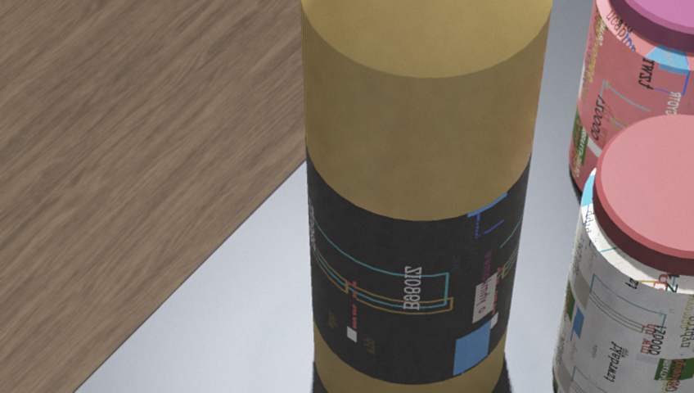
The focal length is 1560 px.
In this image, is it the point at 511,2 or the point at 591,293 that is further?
the point at 591,293

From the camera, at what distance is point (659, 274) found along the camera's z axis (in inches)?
23.18

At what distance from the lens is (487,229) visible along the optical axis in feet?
1.936

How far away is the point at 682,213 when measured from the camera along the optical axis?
58.6 centimetres

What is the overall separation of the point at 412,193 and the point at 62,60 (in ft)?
5.004

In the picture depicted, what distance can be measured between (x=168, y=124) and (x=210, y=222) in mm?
166

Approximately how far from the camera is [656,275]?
1.933ft

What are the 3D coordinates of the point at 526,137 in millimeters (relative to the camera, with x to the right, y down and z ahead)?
(66, -22, 569)

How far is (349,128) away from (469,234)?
0.234 feet

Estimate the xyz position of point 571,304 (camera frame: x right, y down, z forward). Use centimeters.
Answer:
(9.4, 4.5, 64.9)

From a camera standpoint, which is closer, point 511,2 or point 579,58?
point 511,2

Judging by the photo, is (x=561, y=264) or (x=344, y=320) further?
(x=561, y=264)

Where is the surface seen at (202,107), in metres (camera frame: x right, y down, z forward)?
(-0.183, -0.113, 1.972)

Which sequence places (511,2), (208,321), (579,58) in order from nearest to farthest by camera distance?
(511,2)
(208,321)
(579,58)

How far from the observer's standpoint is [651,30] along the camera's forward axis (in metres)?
0.665

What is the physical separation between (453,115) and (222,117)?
1449 millimetres

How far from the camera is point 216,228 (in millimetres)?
1854

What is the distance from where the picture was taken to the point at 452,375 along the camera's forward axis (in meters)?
0.663

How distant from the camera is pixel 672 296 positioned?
1.938ft

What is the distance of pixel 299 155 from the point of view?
1922 millimetres

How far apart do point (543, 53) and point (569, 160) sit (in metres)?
0.243

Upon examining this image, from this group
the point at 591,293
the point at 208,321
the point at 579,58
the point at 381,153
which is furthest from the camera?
the point at 579,58

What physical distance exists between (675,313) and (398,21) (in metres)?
0.177
